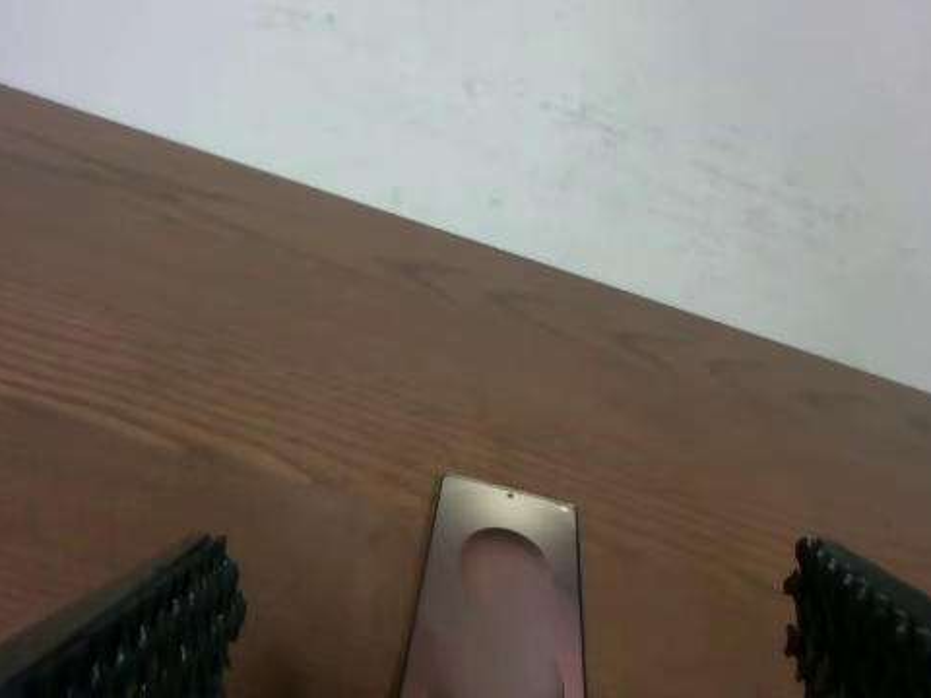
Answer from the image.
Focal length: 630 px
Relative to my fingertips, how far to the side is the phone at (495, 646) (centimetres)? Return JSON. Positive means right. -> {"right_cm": -1.4}
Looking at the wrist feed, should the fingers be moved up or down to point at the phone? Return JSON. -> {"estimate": "down"}
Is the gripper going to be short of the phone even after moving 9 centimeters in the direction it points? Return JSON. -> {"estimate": true}
